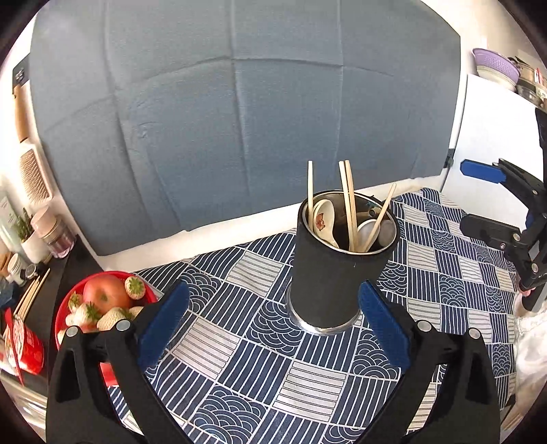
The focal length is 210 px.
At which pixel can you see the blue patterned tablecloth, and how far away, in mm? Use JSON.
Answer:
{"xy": [239, 342], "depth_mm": 249}

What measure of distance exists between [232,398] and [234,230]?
309mm

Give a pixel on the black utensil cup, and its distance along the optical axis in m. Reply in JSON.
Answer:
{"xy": [337, 270], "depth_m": 0.175}

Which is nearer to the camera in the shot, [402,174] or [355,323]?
[355,323]

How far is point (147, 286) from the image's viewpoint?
0.816ft

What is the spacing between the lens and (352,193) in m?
0.201

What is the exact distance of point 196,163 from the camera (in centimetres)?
33.8

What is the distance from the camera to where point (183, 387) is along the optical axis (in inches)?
7.45

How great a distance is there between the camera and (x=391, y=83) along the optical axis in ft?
1.156

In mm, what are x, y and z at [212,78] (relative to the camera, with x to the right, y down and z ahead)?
(-92, -221, 258)

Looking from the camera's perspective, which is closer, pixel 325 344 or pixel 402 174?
pixel 325 344

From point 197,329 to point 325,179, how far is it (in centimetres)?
39.5

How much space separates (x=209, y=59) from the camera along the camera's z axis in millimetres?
237

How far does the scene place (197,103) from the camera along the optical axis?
275mm

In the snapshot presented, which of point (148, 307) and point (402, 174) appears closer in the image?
point (148, 307)

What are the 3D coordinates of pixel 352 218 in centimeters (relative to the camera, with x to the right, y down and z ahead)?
(8.5, -0.4, 21.2)

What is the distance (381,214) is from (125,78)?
0.400m

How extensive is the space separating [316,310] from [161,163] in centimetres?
32.6

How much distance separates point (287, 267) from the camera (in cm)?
35.3
